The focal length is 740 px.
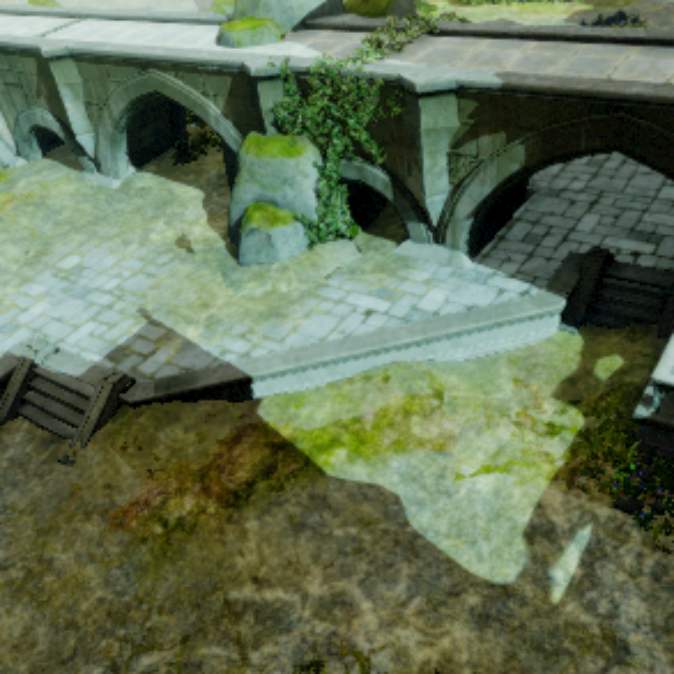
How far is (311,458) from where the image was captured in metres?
16.6

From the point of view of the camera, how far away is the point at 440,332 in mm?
18080

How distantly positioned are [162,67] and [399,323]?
11.6 m

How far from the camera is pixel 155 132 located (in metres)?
28.8

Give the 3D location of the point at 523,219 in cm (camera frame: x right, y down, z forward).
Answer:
(548, -344, 2192)

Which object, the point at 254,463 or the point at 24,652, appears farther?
the point at 254,463

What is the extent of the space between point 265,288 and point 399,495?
753 centimetres

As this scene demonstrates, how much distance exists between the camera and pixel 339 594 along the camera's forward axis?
14142mm

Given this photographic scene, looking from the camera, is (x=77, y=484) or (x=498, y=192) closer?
(x=77, y=484)

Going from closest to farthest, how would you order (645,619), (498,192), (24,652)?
(645,619)
(24,652)
(498,192)

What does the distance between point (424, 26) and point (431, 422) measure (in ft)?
36.2

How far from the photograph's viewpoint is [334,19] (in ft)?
75.9

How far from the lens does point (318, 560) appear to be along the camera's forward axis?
1490cm

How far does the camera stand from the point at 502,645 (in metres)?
13.0

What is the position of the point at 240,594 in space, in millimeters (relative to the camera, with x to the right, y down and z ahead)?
(-1946, 5172, 14569)

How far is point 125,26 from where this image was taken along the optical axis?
27071 millimetres

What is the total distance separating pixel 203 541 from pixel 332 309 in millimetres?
7040

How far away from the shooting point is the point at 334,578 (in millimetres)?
14459

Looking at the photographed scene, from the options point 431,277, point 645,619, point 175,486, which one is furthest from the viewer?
point 431,277

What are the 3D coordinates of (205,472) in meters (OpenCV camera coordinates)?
(-2.98, 3.09, 16.53)

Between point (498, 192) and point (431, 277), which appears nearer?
point (498, 192)

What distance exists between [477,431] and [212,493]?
20.1 feet

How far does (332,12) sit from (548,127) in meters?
10.0
